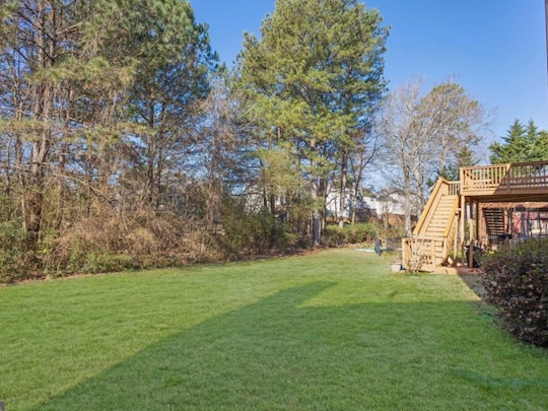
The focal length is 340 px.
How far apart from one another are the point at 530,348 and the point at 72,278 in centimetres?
879

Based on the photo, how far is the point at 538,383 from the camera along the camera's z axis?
292 centimetres

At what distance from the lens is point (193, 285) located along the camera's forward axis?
24.6 ft

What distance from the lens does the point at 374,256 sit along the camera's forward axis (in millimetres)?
13777

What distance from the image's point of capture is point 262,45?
17.5m

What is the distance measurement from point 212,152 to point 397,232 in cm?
1362

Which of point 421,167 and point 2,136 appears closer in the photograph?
point 2,136

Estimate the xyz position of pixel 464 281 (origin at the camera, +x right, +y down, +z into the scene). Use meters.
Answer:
(4.36, 1.75, 8.02)

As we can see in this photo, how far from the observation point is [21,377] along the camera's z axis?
2.96 meters

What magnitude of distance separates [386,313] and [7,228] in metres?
8.00

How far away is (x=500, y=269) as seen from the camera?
4.11 metres

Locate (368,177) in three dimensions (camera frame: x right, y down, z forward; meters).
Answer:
(6.52, -1.96, 23.88)

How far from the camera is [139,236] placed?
30.1 ft

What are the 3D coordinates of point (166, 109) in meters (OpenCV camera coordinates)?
(-3.77, -3.39, 12.00)

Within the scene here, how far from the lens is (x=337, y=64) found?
56.4 ft

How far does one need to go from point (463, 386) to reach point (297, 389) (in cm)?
136

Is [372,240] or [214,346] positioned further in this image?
[372,240]

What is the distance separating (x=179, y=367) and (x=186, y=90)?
35.5 feet

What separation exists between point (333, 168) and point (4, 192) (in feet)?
45.6

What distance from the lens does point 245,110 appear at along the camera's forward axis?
521 inches

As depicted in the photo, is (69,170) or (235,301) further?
(69,170)

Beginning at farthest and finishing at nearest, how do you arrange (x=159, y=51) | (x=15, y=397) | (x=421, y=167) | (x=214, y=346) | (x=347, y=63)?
1. (x=421, y=167)
2. (x=347, y=63)
3. (x=159, y=51)
4. (x=214, y=346)
5. (x=15, y=397)

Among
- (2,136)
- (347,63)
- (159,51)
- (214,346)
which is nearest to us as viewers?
(214,346)
